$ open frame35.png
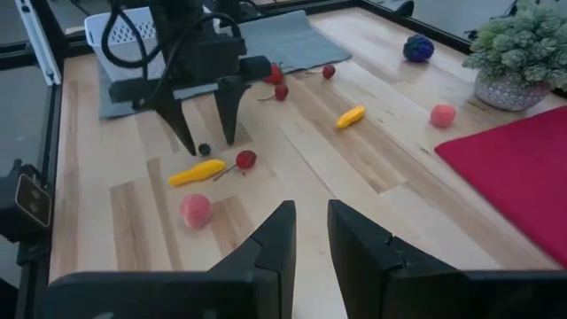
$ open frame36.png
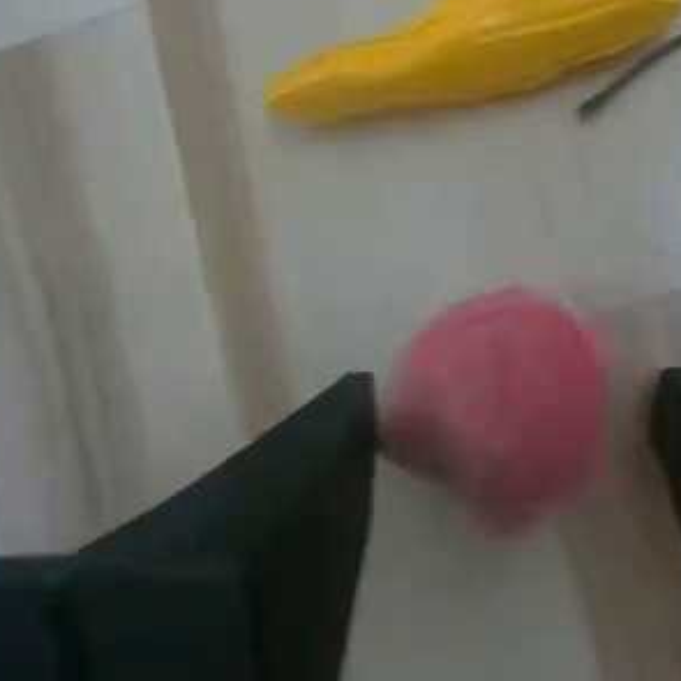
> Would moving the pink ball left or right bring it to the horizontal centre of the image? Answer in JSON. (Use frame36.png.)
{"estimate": "left"}
